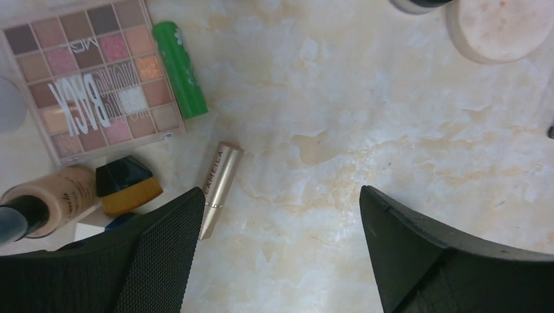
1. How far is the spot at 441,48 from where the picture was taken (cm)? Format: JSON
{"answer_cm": 23.2}
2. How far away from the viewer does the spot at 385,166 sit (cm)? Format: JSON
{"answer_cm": 24.7}
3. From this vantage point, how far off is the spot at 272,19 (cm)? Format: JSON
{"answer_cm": 21.5}
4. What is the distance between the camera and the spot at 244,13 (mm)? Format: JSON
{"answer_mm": 212}
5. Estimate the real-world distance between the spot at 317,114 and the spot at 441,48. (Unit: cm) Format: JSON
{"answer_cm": 11.8}
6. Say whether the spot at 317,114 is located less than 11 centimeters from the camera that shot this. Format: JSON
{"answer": false}
